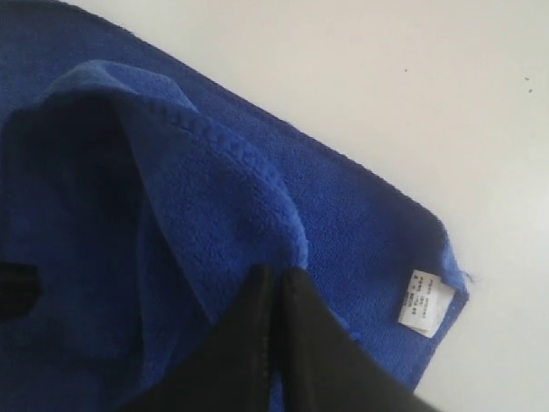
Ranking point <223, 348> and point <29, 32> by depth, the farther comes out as point <29, 32>.
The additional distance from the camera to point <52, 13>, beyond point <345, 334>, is 13.8 cm.
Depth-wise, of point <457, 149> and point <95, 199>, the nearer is point <95, 199>.
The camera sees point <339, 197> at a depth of 21.1 cm.
